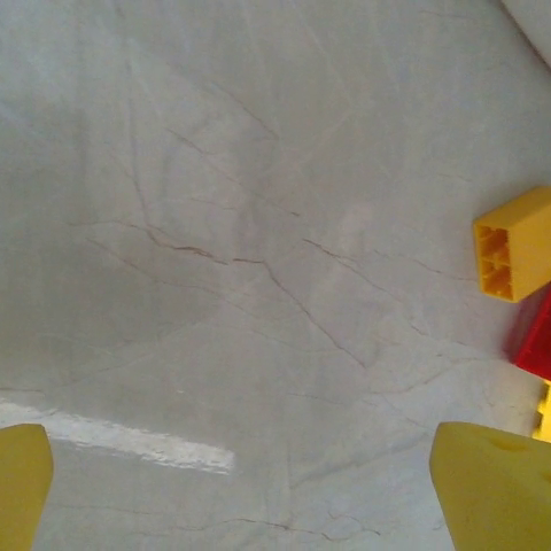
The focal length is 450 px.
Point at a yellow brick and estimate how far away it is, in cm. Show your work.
Location: (527, 240)
Opposite edges: (509, 202), (550, 279)
Apparent size = sqrt((550 - 509)**2 + (279 - 202)**2) = 87 px
Actual size ~ 3.4 cm
Depth = focal length * actual size / apparent size = 450 * 3.4 / 87 = 17.6 cm
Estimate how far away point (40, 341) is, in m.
0.11
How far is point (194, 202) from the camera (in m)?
0.12
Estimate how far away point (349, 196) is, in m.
0.14
